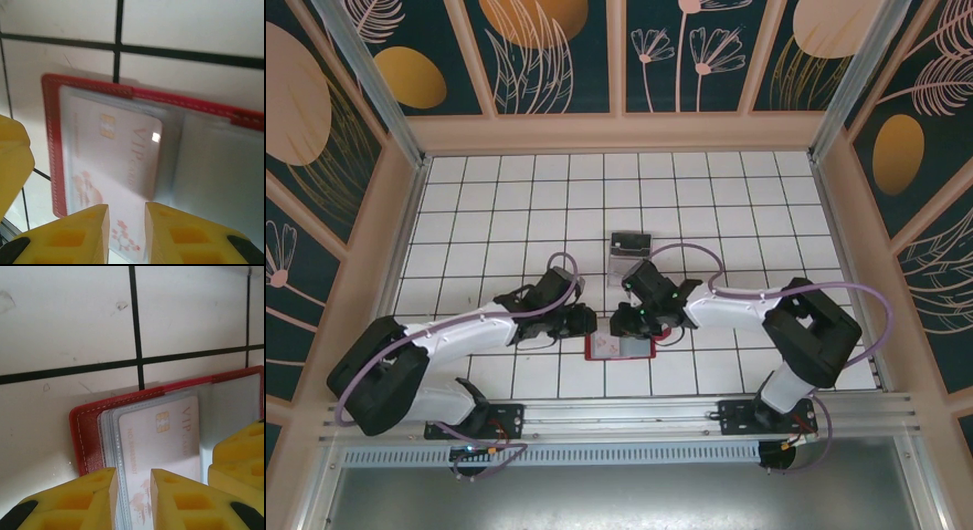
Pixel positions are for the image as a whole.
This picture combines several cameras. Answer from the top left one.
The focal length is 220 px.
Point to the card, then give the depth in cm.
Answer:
[111,148], 10.7 cm

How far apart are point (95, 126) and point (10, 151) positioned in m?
0.040

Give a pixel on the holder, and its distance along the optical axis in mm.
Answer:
(51, 137), 139 mm

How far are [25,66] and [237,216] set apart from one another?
0.484 feet

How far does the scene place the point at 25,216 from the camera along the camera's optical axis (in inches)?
8.47

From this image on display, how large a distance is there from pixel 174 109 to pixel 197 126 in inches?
0.47

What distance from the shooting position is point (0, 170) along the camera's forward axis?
0.276 feet

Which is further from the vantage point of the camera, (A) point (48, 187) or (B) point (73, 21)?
(A) point (48, 187)

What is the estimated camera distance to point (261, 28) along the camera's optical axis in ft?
0.233

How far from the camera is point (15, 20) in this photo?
0.132 metres

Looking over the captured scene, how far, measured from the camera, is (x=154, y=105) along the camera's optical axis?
9.5 centimetres

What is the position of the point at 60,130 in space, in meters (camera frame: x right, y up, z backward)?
(-0.044, 0.001, -0.130)

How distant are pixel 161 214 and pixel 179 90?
50mm

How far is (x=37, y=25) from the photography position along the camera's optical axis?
123 mm

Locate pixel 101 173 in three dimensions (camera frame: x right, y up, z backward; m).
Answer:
(-0.017, -0.022, -0.117)

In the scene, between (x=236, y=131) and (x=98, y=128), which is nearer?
(x=236, y=131)

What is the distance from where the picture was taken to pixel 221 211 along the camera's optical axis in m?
0.091

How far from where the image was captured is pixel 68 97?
4.50 inches
